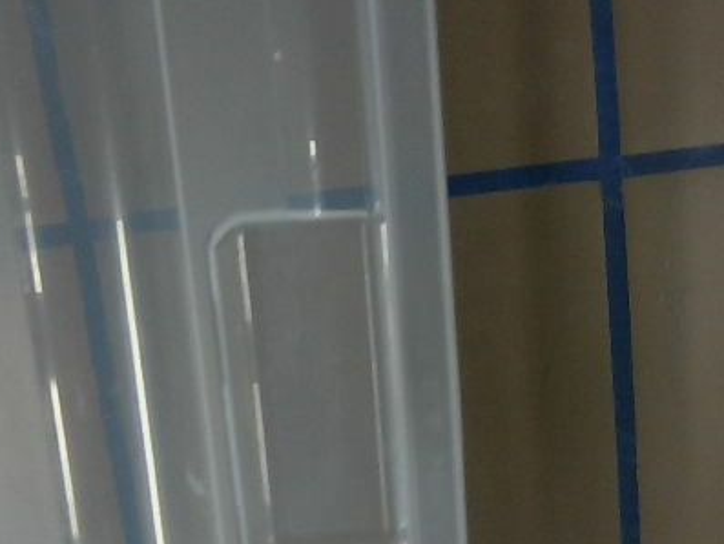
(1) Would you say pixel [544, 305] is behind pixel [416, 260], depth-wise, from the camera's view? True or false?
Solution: True.
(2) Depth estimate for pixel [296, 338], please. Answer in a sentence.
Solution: It's about 39.0 centimetres away.
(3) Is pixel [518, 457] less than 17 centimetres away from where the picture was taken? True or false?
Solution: False.
